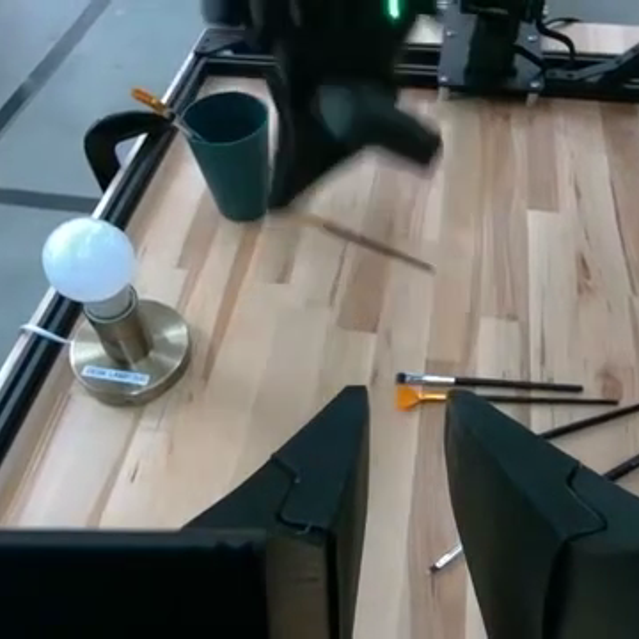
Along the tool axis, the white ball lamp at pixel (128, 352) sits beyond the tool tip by 33 cm.
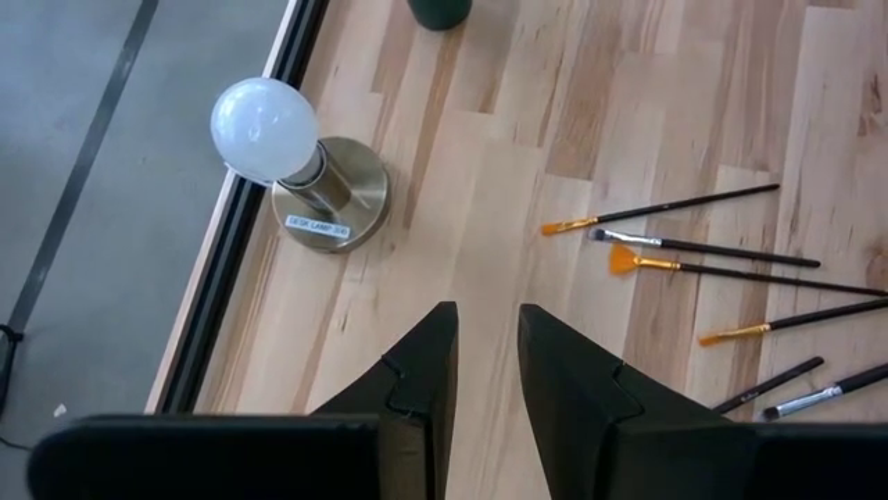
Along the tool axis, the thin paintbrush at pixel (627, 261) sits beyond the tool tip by 21 cm.
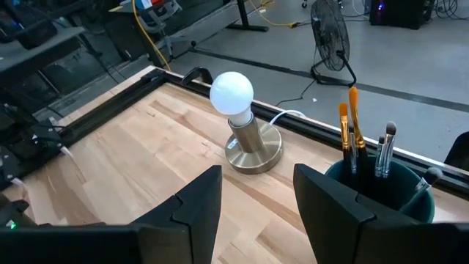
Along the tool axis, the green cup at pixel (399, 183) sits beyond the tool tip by 8 cm.
